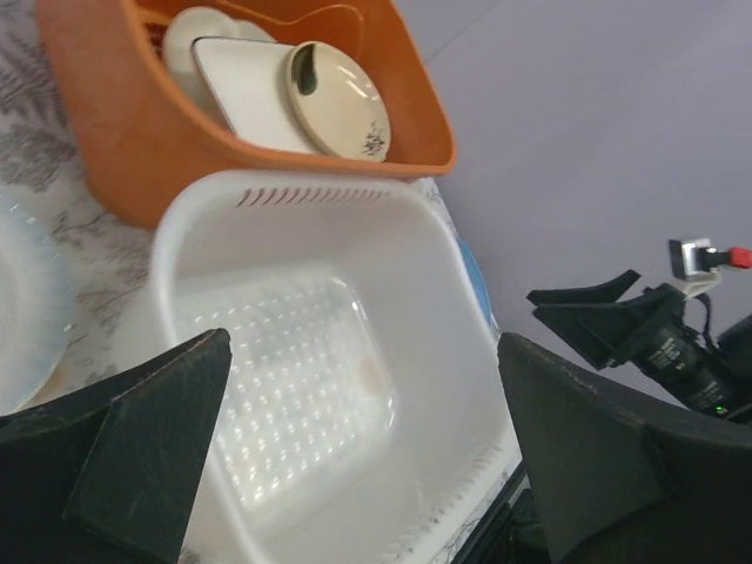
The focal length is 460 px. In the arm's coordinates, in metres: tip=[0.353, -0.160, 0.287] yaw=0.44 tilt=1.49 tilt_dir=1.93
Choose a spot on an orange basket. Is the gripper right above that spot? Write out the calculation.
Orange basket: pixel (147, 141)
Going straight down, the gripper lands at: (75, 465)
Error right in the image ≈ -0.054 m, after correcting for the viewing angle (in raw pixels, the point is right of the landing spot)
Error up in the image ≈ 0.179 m
Image right, in the arm's axes = (cos(yaw), sin(yaw)) = (cos(0.44), sin(0.44)) = (0.905, 0.426)
Image up, in the arm's axes = (-sin(yaw), cos(yaw)) = (-0.426, 0.905)
Move = error right × image right + error up × image up = -0.054 × (0.905, 0.426) + 0.179 × (-0.426, 0.905) = (-0.125, 0.139) m
Goal = tip + move = (0.353, -0.160) + (-0.125, 0.139) = (0.228, -0.021) m
Length of the move = √((-0.125)² + 0.139²) = 0.187 m
Lined up (within 0.02 m)? 0.187 ≥ 0.02, so no
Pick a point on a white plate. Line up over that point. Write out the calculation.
White plate: pixel (35, 282)
Going straight down, the gripper lands at: (75, 465)
Error right in the image ≈ -0.069 m
Error up in the image ≈ 0.095 m
Image right, in the arm's axes = (cos(yaw), sin(yaw)) = (cos(0.44), sin(0.44)) = (0.905, 0.426)
Image up, in the arm's axes = (-sin(yaw), cos(yaw)) = (-0.426, 0.905)
Move = error right × image right + error up × image up = -0.069 × (0.905, 0.426) + 0.095 × (-0.426, 0.905) = (-0.103, 0.057) m
Goal = tip + move = (0.353, -0.160) + (-0.103, 0.057) = (0.250, -0.103) m
Length of the move = √((-0.103)² + 0.057²) = 0.118 m
Lined up before moving (within 0.02 m)? 0.118 ≥ 0.02, so no
